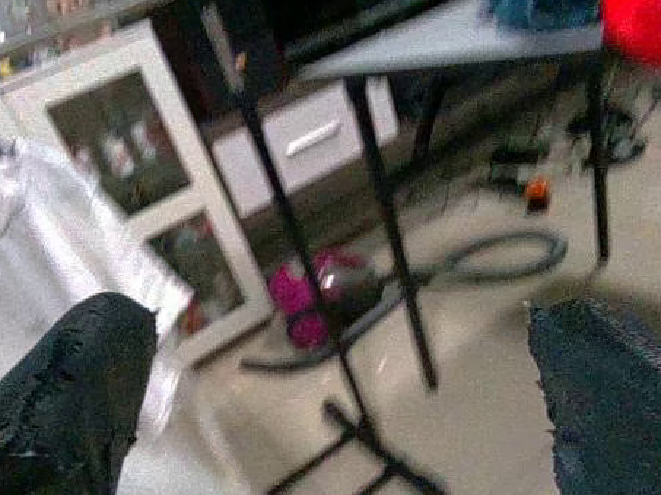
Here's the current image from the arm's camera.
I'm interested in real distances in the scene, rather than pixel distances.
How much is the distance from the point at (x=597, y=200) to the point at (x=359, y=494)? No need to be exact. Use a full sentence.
Between the point at (x=597, y=200) and the point at (x=359, y=494), the distance is 82cm.
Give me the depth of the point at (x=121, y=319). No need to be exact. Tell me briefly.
The point at (x=121, y=319) sits 9cm from the camera.
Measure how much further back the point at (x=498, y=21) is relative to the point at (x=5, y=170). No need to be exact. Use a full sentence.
The camera's distance to the point at (x=498, y=21) is greater than its distance to the point at (x=5, y=170) by 12cm.
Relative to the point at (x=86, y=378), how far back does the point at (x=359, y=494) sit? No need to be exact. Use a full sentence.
The point at (x=359, y=494) is farther from the camera than the point at (x=86, y=378) by 95cm.
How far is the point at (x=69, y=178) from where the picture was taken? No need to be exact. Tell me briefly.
The depth at the point at (x=69, y=178) is 67cm.
